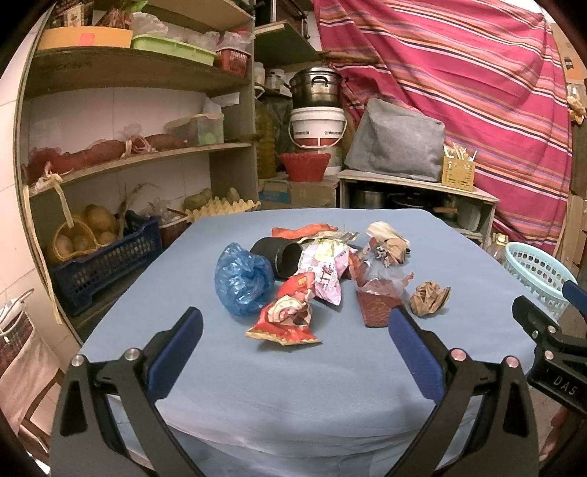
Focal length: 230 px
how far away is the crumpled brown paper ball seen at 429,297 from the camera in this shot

Approx. 0.233 meters.

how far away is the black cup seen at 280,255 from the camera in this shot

Approx. 0.321 meters.

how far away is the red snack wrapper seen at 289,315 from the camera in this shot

Approx. 0.219 meters.

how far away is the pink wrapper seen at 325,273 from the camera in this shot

Approx. 0.300 meters.

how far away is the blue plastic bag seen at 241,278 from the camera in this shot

Approx. 0.249 meters.

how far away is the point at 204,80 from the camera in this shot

Approx. 0.676 meters.

